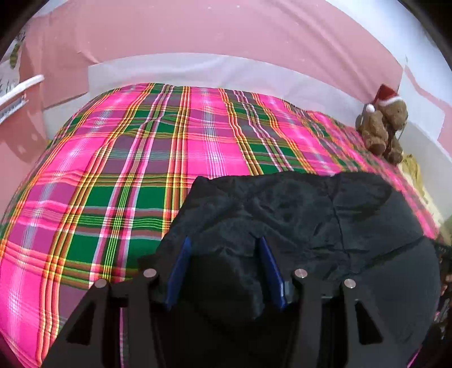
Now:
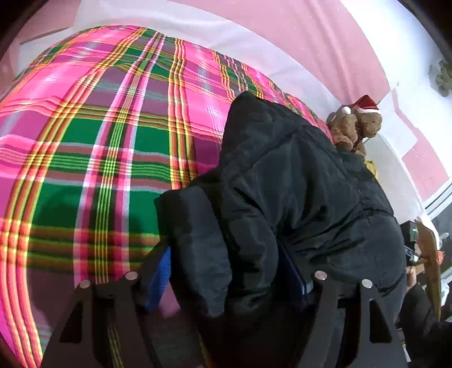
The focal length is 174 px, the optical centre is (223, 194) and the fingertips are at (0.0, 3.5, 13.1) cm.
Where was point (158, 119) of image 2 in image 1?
[158, 177]
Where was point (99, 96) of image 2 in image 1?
[112, 164]
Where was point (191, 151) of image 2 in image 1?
[184, 202]
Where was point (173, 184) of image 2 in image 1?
[163, 232]
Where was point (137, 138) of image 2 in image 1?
[139, 197]
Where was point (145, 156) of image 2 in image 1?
[144, 212]
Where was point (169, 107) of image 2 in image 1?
[170, 164]
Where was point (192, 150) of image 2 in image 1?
[185, 200]
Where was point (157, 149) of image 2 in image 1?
[154, 205]
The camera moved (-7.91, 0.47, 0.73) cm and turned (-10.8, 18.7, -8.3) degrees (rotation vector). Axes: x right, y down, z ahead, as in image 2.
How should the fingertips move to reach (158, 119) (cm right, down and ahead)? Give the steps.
Match in image 1: (158, 177)
Lens distortion: large, but it has little effect on this depth
Corrected for the turn = (158, 177) rotated by (10.8, -18.7, 8.3) degrees = (83, 119)
Disparity in x = 83 - 158 = -75 px
Pixels from centre = 83 - 223 = -140 px
Depth = (focal length × move right - pixels from centre × move ahead) / disparity = (174 × (-7.91) - (-140) × 0.73) / (-75) = (-1376.34 - (-102.2)) / (-75) = -1274.14 / (-75) = 17.0 cm
Right of the camera ≈ -7.2 cm
Down from the camera ≈ -8.3 cm
From the fingertips = (right, down, depth) - fingertips = (-7.2, -8.3, 17.0) - (0.0, 3.5, 13.1) = (-7.2, -11.8, 3.9) cm
If I closed now, would that point be between the fingertips? no
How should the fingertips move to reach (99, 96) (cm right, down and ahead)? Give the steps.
Match in image 1: (112, 164)
Lens distortion: too large to triangulate
Estimated depth ≈ 14.3 cm
Right of the camera ≈ -14.7 cm
Down from the camera ≈ -11.6 cm
From the fingertips = (right, down, depth) - fingertips = (-14.7, -11.6, 14.3) - (0.0, 3.5, 13.1) = (-14.7, -15.1, 1.2) cm
If I closed now, would that point be between the fingertips? no
